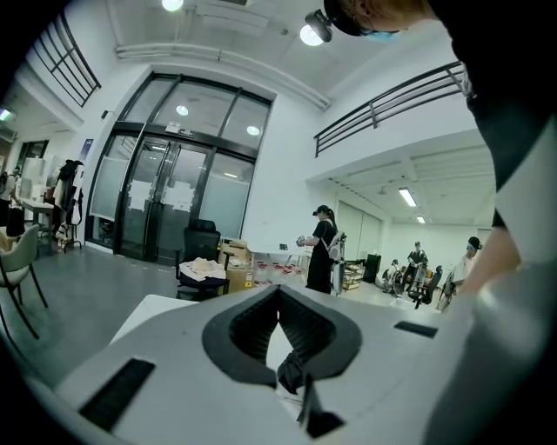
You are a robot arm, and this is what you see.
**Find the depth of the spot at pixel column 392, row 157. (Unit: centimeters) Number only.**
148.9

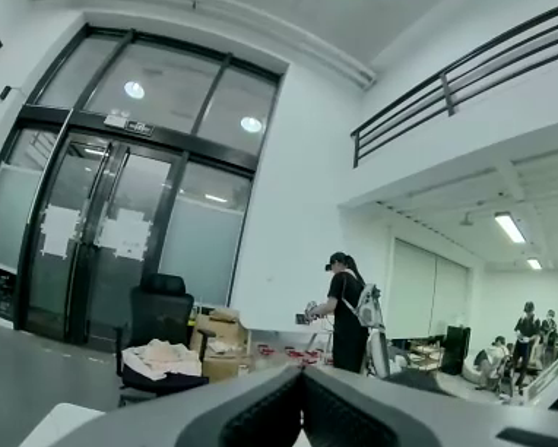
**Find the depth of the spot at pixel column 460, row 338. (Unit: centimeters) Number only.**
343.8

